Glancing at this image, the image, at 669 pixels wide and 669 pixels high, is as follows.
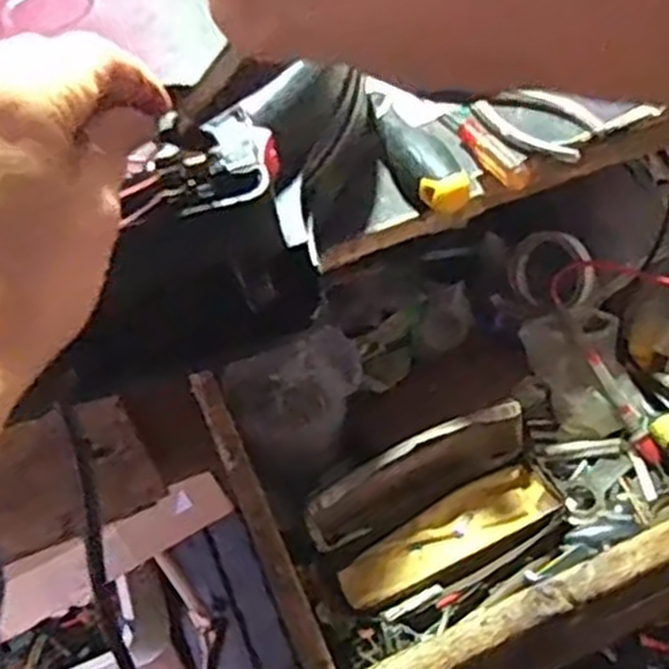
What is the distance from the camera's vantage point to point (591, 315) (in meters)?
0.598

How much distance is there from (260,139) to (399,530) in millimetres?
286

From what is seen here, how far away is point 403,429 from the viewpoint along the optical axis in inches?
23.59

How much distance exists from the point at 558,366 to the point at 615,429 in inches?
2.24

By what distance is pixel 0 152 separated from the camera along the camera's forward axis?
0.847ft

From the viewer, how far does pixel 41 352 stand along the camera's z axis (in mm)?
275

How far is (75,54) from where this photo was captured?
292 millimetres

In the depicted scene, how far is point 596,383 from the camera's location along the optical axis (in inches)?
23.10

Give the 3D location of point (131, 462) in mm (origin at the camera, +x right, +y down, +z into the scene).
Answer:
(-133, 86, 591)

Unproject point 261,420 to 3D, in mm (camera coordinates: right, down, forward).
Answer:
(-46, 57, 576)

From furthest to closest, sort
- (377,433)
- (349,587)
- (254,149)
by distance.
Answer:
(377,433) > (349,587) > (254,149)

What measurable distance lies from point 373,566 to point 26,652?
1.638ft

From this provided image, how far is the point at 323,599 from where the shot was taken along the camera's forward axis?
1.752ft

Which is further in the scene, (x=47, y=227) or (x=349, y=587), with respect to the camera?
(x=349, y=587)

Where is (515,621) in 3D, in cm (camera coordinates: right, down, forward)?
(9.1, 14.4, 42.7)

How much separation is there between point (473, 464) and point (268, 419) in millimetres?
137

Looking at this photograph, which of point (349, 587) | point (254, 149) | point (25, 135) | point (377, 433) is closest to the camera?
point (25, 135)

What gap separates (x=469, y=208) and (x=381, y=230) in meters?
0.057

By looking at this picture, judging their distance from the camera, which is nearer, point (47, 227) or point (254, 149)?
point (47, 227)

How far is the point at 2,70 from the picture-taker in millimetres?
271

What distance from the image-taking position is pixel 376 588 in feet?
1.749

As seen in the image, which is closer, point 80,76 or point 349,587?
point 80,76

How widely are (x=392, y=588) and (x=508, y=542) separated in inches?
3.07
